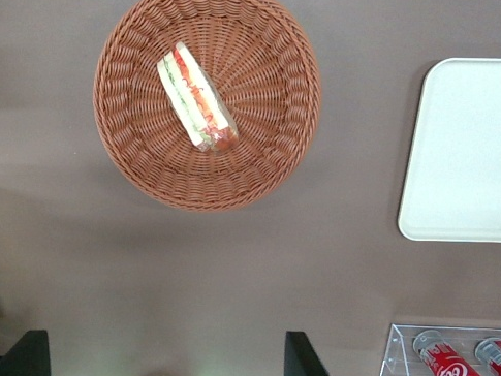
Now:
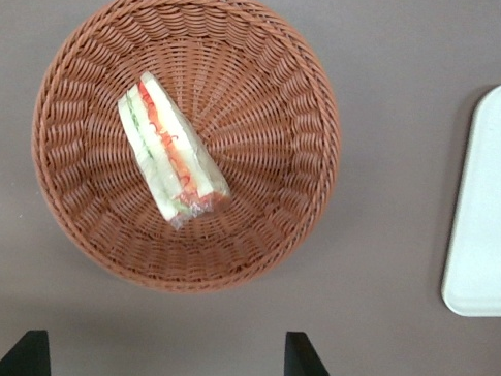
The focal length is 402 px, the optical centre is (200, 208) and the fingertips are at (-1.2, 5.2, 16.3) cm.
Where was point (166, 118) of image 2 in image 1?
[195, 75]
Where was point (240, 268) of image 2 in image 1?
[244, 193]
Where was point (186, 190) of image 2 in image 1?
[209, 125]
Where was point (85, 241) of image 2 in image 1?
[128, 169]
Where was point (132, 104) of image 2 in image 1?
[169, 66]
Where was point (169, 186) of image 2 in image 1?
[198, 122]
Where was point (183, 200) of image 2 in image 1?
[207, 131]
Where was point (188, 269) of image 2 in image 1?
[204, 194]
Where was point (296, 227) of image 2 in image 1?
[287, 162]
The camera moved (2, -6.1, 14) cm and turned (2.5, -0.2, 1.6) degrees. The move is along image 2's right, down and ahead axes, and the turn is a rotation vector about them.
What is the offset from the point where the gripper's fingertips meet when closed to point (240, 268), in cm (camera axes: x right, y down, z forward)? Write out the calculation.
Same point in image 1: (244, 193)
Lens distortion: small
Corrected for the turn = (244, 193) rotated by (-2.5, 0.2, -1.6) degrees = (245, 209)
Shift in y = 209 - 268 = -59 px
Pixels from centre = 209 - 208 = 1 px
Depth = (focal length × move down - pixels from centre × move ahead) / shift = (402 × (-6.1) - 1 × 14) / (-59) = (-2452.2 - 14) / (-59) = -2466.2 / (-59) = 41.8 cm
Right of the camera = (x - centre x) × depth / focal length = (240 - 200) × 41.8 / 402 = 4.2 cm
Down from the camera = (y - centre y) × depth / focal length = (268 - 208) × 41.8 / 402 = 6.2 cm
From the fingertips = (right, down, depth) - fingertips = (4.2, 6.2, 41.8) - (-1.2, 5.2, 16.3) = (5.4, 1.0, 25.5) cm
Is that point where the fingertips would close? no
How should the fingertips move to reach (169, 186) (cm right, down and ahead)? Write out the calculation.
Same point in image 1: (198, 122)
Lens distortion: small
Corrected for the turn = (198, 122) rotated by (-2.5, 0.2, -1.6) degrees = (197, 140)
Shift in y = 140 - 186 = -46 px
Pixels from centre = 140 - 208 = -68 px
Depth = (focal length × move down - pixels from centre × move ahead) / shift = (402 × (-6.1) - (-68) × 14) / (-46) = (-2452.2 - (-952)) / (-46) = -1500.2 / (-46) = 32.6 cm
Right of the camera = (x - centre x) × depth / focal length = (169 - 200) × 32.6 / 402 = -2.5 cm
Down from the camera = (y - centre y) × depth / focal length = (186 - 208) × 32.6 / 402 = -1.8 cm
From the fingertips = (right, down, depth) - fingertips = (-2.5, -1.8, 32.6) - (-1.2, 5.2, 16.3) = (-1.3, -7.0, 16.3) cm
Is that point where the fingertips would close? no
